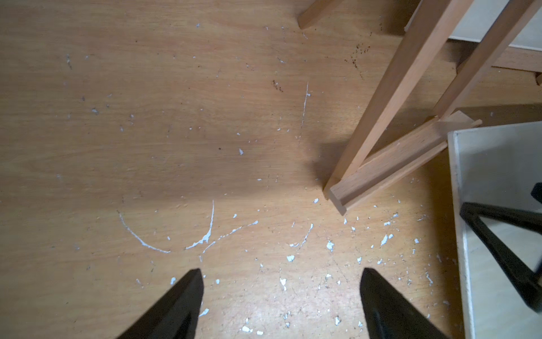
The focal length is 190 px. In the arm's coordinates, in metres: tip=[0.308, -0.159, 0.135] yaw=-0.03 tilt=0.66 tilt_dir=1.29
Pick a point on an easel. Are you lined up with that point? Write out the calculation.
Easel: pixel (389, 164)
Going straight down, the gripper lands at: (257, 238)
Offset right in the picture ≈ 0.141 m
Offset up in the picture ≈ 0.075 m
Picture right, in the arm's axes = (cos(yaw), sin(yaw)) = (cos(-0.03), sin(-0.03)) = (1.000, -0.030)
Picture up, in the arm's axes = (-sin(yaw), cos(yaw)) = (0.030, 1.000)
Move = offset right · picture right + offset up · picture up = 0.141 · (1.000, -0.030) + 0.075 · (0.030, 1.000) = (0.143, 0.071) m
Goal = tip + move = (0.308, -0.159) + (0.143, 0.071) = (0.451, -0.088) m
Distance to move = √(0.143² + 0.071²) = 0.160 m
Lined up (within 0.02 m)? 0.160 ≥ 0.02, so no
